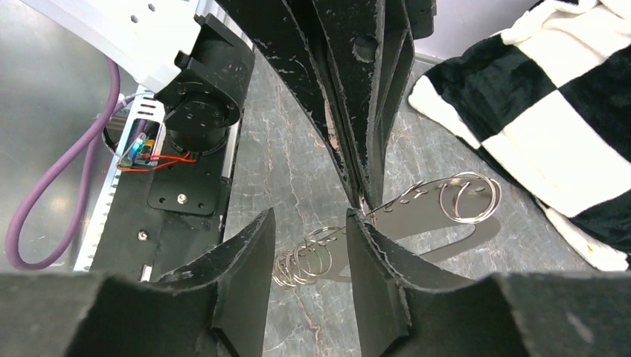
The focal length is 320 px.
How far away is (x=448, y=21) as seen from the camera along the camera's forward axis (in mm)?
582

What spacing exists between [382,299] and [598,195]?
0.52 m

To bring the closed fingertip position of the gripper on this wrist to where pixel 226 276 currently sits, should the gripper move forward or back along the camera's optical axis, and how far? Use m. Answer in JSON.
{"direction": "back", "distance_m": 0.076}

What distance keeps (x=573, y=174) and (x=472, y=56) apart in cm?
22.2

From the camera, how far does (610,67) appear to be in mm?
379

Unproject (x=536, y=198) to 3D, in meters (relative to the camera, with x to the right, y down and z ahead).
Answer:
(0.341, 0.029, 0.490)

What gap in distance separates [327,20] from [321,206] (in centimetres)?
31.8

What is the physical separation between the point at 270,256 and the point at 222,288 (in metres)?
0.06

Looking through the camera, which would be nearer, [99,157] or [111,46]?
[111,46]

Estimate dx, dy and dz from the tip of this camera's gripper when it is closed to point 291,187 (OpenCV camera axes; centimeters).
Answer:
(-2.6, -0.8, 25.1)

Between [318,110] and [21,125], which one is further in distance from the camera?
[21,125]

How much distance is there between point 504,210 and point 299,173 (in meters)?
0.32

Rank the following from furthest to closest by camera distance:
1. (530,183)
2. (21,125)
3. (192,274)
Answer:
(530,183) > (21,125) > (192,274)

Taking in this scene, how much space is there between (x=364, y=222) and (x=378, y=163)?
0.04 m

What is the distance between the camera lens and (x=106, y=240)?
31.7 centimetres

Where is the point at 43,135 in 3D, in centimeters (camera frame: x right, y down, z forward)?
(-29.0, -4.7, 34.2)

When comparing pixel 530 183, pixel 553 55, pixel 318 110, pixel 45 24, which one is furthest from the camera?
pixel 530 183

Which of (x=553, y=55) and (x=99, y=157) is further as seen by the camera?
(x=553, y=55)

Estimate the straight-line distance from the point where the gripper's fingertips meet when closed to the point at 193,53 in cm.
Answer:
19.3

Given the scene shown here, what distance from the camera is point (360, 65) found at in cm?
10.4

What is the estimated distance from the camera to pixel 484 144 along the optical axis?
0.49 m

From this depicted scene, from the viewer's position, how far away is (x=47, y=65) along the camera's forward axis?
37.5cm

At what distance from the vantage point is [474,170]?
49.4cm

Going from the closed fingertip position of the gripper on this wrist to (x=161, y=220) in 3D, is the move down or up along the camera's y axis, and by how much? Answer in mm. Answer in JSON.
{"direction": "down", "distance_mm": 26}

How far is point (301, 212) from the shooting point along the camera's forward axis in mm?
390

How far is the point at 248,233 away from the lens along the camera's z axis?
0.11 metres

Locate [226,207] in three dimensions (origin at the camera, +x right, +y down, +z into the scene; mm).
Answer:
(-100, 32, 370)
